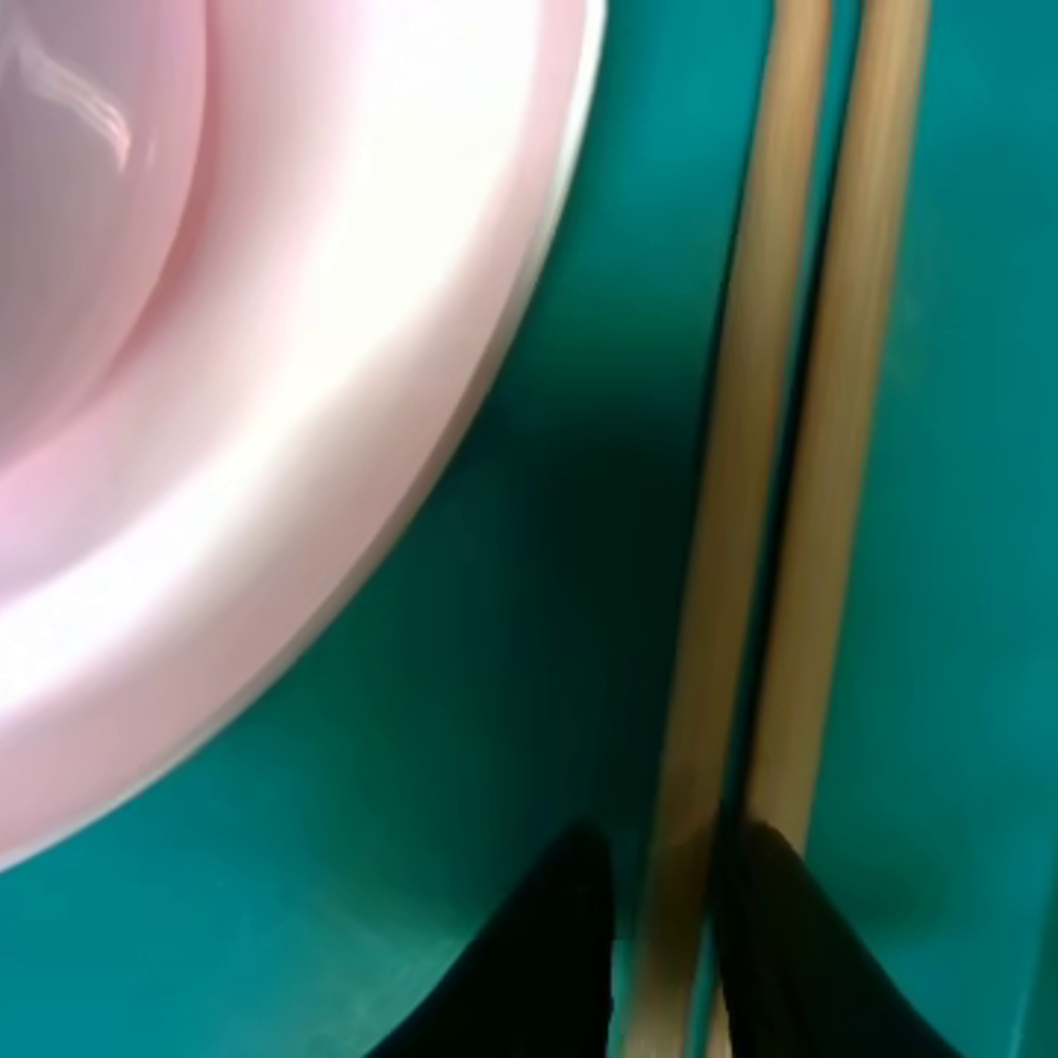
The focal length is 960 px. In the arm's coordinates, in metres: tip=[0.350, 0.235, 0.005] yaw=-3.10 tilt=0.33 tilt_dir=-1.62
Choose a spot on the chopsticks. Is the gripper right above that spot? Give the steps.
Chopsticks: at (836, 448)
Going straight down, the gripper lands at: (661, 862)
Gap right in the image ≈ 0.017 m
Gap up in the image ≈ 0.042 m
Image right, in the arm's axes = (cos(yaw), sin(yaw)) = (cos(-3.10), sin(-3.10)) = (-0.999, -0.042)
Image up, in the arm's axes = (-sin(yaw), cos(yaw)) = (0.042, -0.999)
Move = gap right * image right + gap up * image up = 0.017 * (-0.999, -0.042) + 0.042 * (0.042, -0.999) = (-0.015, -0.043) m
New position = tip + move = (0.350, 0.235) + (-0.015, -0.043) = (0.335, 0.192) m
Length of the move = sqrt((-0.015)^2 + (-0.043)^2) = 0.046 m
Lined up (within 0.02 m)? 0.046 >= 0.02, so no
